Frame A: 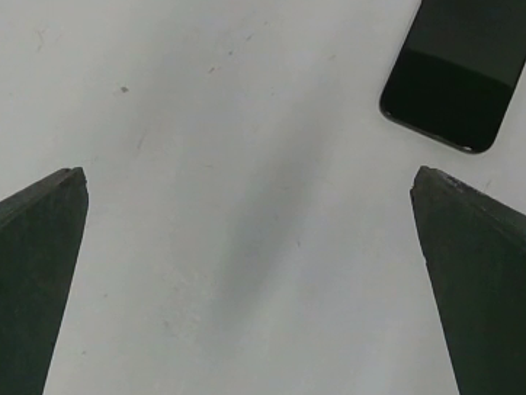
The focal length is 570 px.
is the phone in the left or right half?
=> Right.
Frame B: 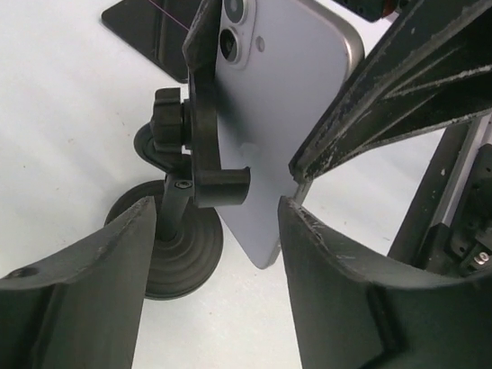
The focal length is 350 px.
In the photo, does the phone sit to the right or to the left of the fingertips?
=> Left.
